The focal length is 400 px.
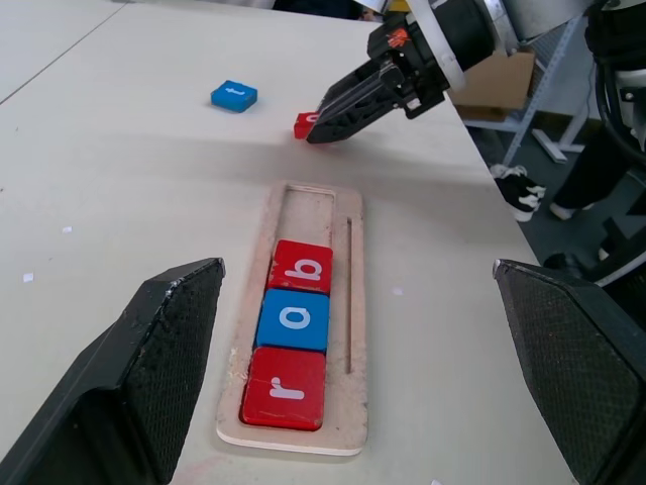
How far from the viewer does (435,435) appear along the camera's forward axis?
0.543ft

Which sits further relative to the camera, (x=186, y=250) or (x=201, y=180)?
(x=201, y=180)

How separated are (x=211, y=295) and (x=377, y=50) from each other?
0.23 metres

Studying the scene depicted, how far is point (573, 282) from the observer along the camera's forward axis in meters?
0.08

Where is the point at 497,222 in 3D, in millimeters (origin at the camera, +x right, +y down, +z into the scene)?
(123, -16, 278)

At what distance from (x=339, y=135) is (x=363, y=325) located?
15.9 cm

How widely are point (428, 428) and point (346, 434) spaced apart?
3.7 cm

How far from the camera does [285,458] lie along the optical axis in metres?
0.15

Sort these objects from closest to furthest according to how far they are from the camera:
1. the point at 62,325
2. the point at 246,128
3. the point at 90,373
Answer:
1. the point at 90,373
2. the point at 62,325
3. the point at 246,128

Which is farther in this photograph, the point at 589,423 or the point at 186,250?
the point at 186,250

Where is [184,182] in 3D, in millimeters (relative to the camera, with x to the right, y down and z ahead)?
(-90, -41, 259)

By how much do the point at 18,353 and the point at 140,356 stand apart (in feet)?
0.46

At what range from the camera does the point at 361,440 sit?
0.515 ft

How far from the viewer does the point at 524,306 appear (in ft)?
0.29

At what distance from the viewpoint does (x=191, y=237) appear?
0.22 metres

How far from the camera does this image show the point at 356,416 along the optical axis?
6.42 inches

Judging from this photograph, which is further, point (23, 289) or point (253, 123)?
point (253, 123)

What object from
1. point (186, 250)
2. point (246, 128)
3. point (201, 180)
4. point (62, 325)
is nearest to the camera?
point (62, 325)

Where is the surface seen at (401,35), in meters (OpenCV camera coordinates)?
(0.050, -0.133, 0.249)

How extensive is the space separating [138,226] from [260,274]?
77 millimetres

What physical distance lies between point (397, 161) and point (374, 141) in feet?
0.10

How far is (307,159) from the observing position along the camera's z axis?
0.30 meters

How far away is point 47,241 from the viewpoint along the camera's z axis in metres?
0.21
